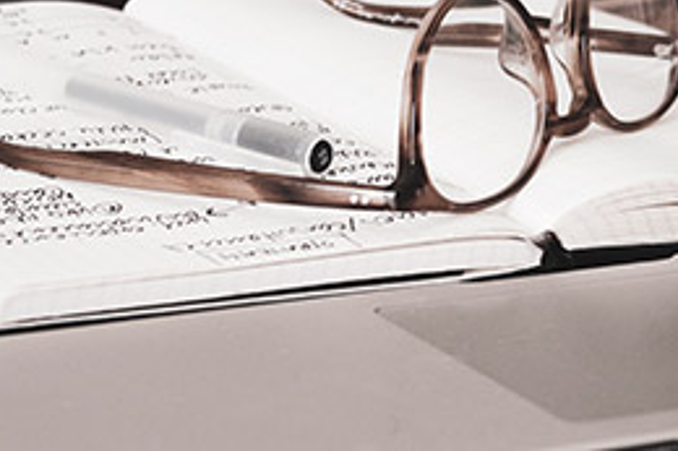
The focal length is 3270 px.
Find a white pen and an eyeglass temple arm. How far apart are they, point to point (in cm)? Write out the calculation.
White pen: pixel (204, 121), depth ≈ 76.0 cm
Eyeglass temple arm: pixel (116, 160), depth ≈ 72.2 cm
Offset in the image plane ≈ 1.9 cm
Depth offset = 76.0 − 72.2 = 3.8 cm
Distance = √(offset in the image plane² + depth offset²) = √(1.9² + 3.8²) = 4.2 cm
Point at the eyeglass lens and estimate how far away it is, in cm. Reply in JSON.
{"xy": [481, 102], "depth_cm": 78.4}
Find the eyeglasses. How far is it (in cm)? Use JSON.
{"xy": [442, 82], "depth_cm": 80.2}
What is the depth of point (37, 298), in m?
0.661
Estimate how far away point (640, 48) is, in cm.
83.3
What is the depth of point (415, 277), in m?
0.698
